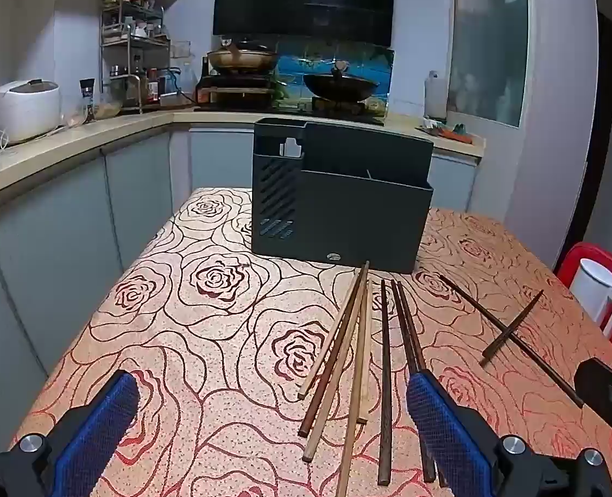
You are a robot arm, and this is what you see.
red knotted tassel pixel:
Red knotted tassel not visible
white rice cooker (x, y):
column 24, row 109
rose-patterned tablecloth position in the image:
column 184, row 334
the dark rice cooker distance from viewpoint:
Dark rice cooker not visible
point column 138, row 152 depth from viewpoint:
950 millimetres
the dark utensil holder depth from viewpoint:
379 millimetres
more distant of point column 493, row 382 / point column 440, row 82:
Point column 440, row 82
